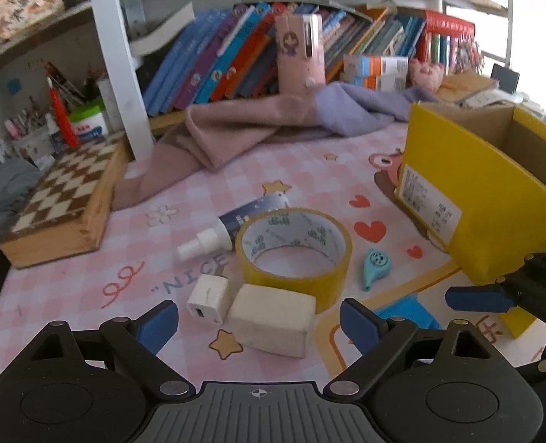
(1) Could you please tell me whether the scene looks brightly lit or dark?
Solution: The scene looks brightly lit.
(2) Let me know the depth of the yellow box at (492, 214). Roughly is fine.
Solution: The camera is 19 cm from the yellow box at (492, 214).
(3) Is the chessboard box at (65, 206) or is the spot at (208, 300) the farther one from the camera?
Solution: It's the chessboard box.
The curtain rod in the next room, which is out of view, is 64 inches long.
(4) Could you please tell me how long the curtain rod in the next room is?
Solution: 64 inches
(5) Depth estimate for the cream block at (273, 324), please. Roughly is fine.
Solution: It's roughly 18 cm from the lens.
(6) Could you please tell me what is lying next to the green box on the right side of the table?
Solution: The box on the right side is actually yellow, not green.
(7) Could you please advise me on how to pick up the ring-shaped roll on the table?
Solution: Please grip it gently by its rim, with one finger inside the ring and one outside, so that it isn't crushed.
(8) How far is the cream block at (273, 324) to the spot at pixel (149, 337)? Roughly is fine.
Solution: They're about 9 cm apart.
